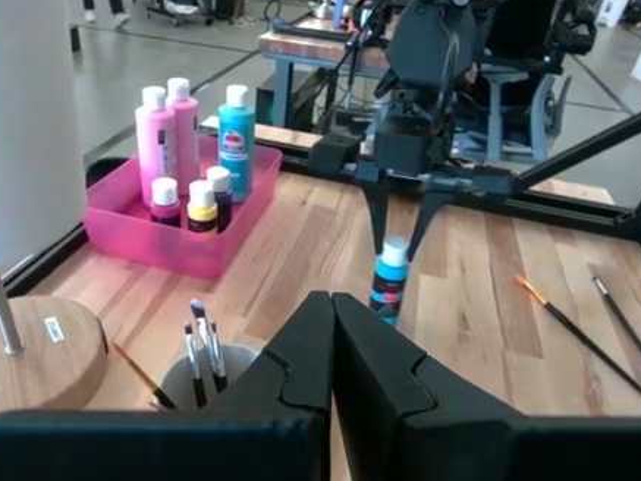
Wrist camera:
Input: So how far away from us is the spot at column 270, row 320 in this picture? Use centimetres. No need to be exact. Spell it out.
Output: Fifty centimetres.
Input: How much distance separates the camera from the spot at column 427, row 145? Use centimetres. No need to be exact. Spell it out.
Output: Thirty-eight centimetres.
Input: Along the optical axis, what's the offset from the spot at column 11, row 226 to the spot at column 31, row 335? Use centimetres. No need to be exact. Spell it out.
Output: Thirteen centimetres.
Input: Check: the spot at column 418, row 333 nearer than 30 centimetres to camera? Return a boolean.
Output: False
